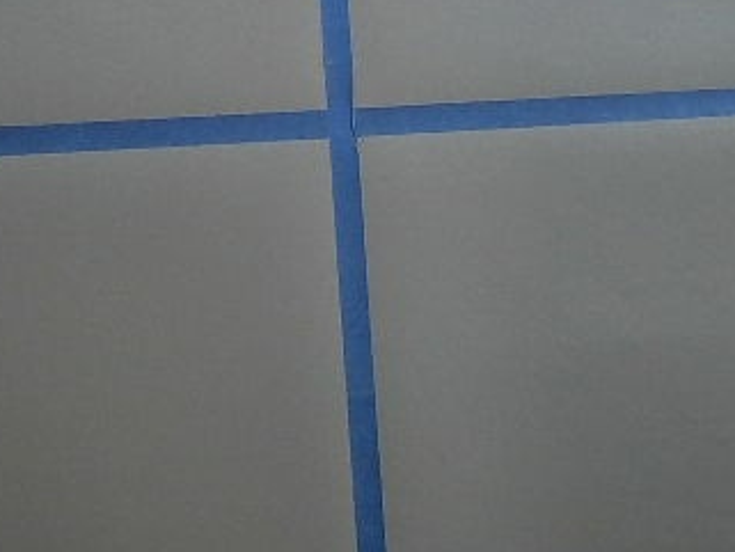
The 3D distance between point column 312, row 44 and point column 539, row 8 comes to 81 millimetres.
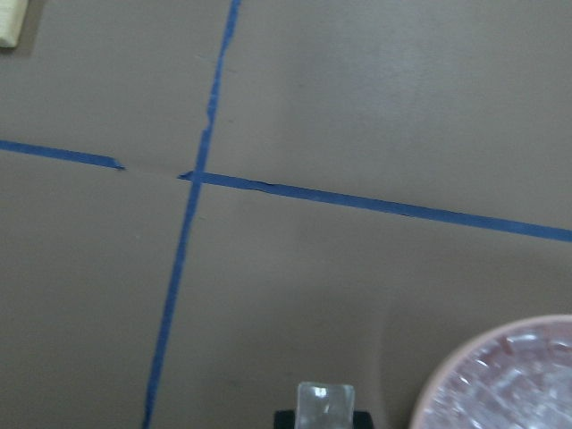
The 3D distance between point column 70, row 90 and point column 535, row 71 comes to 444 millimetres.
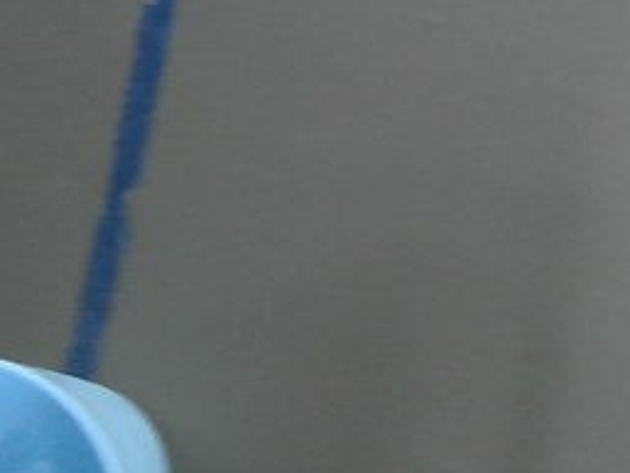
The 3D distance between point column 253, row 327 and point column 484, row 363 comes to 64 millimetres.
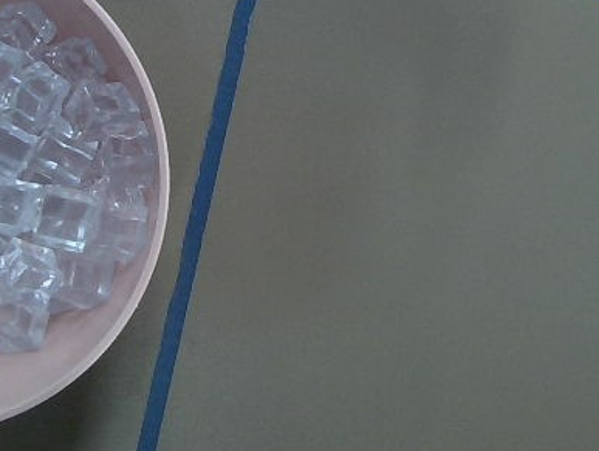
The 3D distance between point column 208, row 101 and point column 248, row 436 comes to 179 millimetres.
